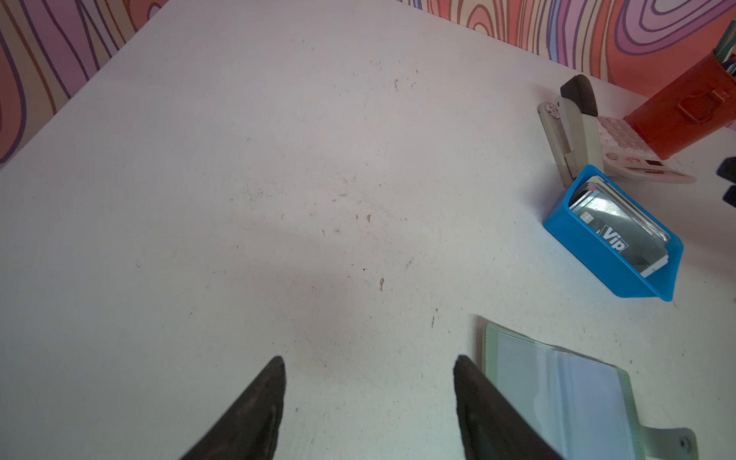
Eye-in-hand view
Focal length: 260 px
If this image were split down the middle into two tiles, which tile would hold the credit cards near (616, 238), left or right?
Options: left | right
Answer: right
Stitching this image onto the left end of a panorama, would the credit cards near (616, 238) sit nearer the stitch line than the far edge?
Options: yes | no
Answer: yes
